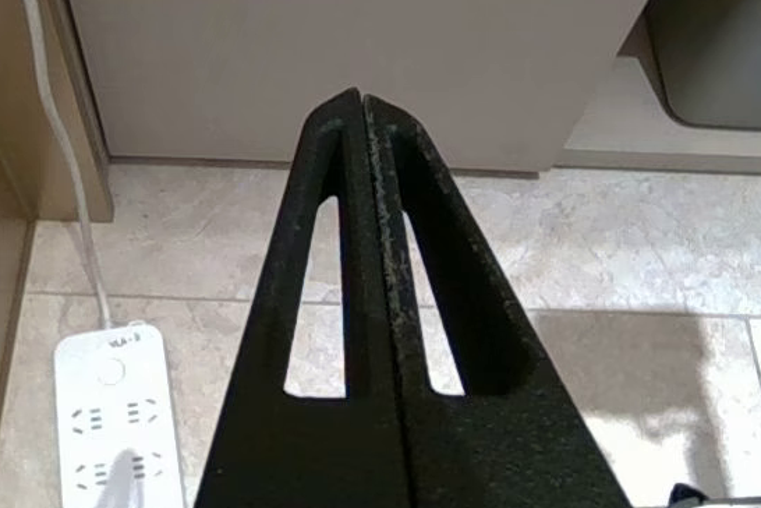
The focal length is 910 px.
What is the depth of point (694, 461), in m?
0.735
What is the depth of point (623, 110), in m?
0.851
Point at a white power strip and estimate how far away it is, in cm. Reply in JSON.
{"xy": [112, 381], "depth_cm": 72.7}
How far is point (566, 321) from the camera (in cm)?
79.1
